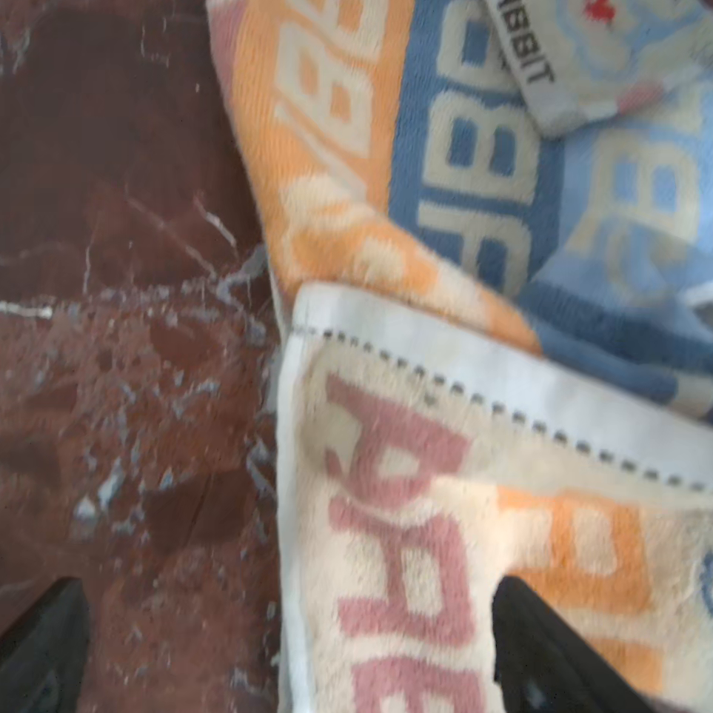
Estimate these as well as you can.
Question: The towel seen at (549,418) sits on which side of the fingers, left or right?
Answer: Right.

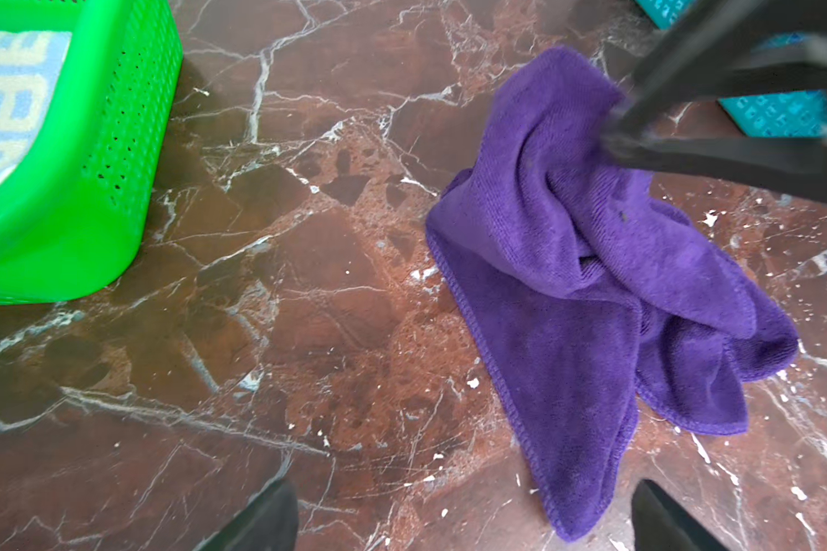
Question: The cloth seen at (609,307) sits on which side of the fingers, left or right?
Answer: Right.

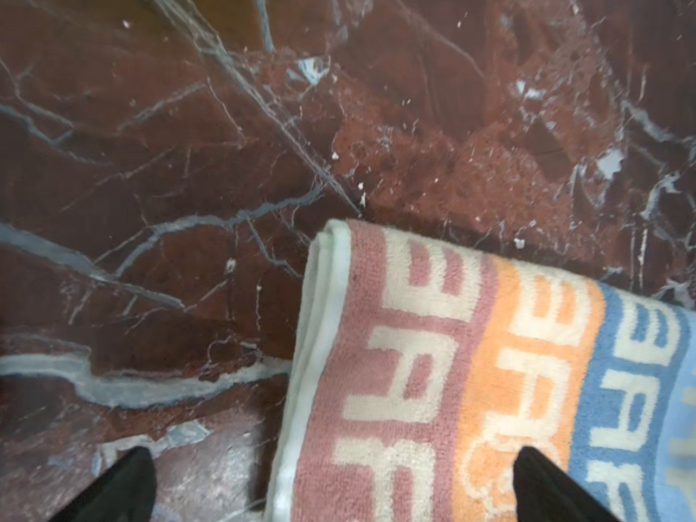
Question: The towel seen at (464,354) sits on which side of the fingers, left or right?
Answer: Right.

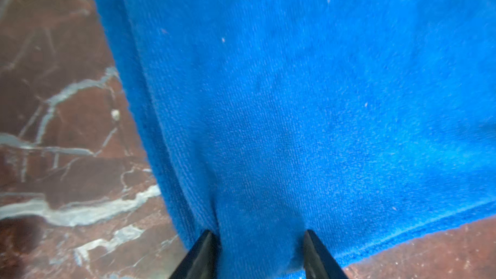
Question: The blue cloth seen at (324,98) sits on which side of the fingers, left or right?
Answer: Right.

